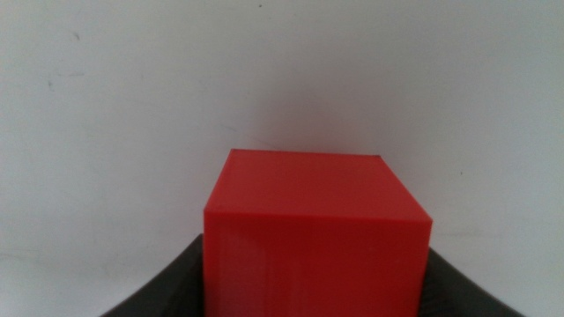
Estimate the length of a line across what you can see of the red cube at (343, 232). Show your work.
Physical size ≈ 4.8 cm
Opposite edges: (204, 232), (429, 232)
Size in pixels = 429 − 204 = 225 px
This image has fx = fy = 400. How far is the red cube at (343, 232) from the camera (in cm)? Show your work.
Depth = focal length × physical size ÷ size in pixels = 400 × 4.8 ÷ 225 = 8.5 cm
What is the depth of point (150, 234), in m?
0.151
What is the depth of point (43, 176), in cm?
14.6
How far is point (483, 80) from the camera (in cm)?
13.5
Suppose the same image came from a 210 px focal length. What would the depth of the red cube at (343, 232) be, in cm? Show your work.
Depth = focal length × physical size ÷ size in pixels = 210 × 4.8 ÷ 225 = 4.5 cm
